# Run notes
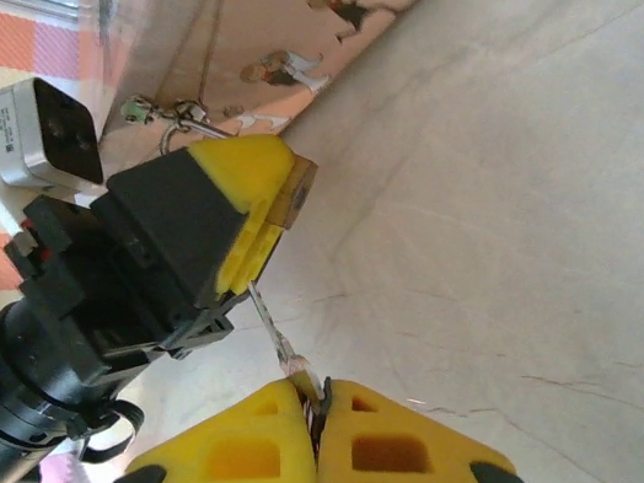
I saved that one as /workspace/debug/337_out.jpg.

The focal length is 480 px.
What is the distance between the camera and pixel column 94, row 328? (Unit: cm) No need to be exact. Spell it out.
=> Sixteen centimetres.
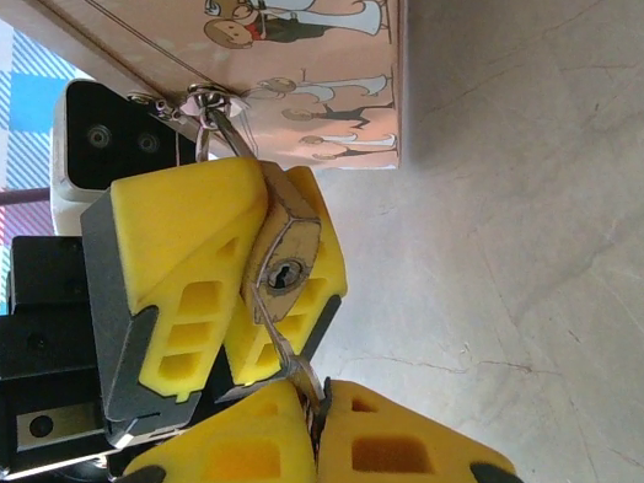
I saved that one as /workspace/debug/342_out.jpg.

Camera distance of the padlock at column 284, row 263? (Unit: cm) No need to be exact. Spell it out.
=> Eleven centimetres.
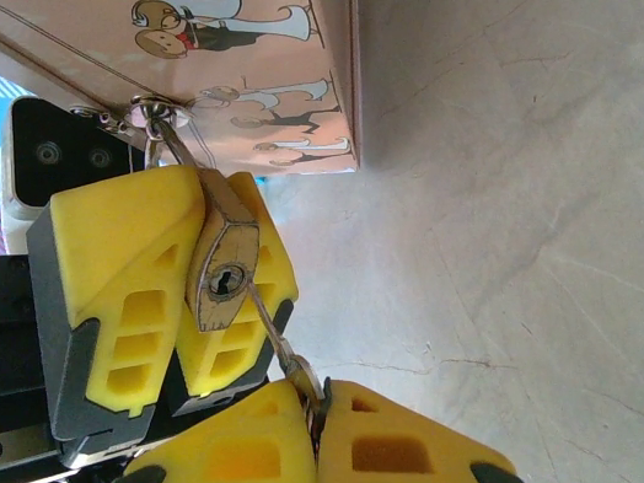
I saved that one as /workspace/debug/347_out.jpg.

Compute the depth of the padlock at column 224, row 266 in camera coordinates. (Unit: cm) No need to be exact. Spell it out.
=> Ten centimetres.
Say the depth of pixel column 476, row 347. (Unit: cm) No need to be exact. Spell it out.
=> Seventeen centimetres.
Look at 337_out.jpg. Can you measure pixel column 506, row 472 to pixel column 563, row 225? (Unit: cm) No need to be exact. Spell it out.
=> Ten centimetres.
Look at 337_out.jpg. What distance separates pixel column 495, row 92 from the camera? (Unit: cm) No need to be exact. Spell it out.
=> Sixteen centimetres.
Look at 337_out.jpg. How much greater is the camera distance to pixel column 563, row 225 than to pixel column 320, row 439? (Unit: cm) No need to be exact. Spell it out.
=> Seven centimetres.
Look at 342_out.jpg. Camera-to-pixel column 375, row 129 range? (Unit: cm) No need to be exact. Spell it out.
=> Seventeen centimetres.
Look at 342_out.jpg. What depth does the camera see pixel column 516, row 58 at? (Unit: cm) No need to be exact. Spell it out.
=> Eighteen centimetres.
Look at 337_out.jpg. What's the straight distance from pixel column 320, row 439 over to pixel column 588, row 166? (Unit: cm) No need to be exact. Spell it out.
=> Eleven centimetres.
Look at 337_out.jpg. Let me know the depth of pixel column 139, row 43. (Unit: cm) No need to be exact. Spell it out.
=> Sixteen centimetres.
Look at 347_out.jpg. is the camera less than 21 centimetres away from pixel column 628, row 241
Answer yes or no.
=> Yes.
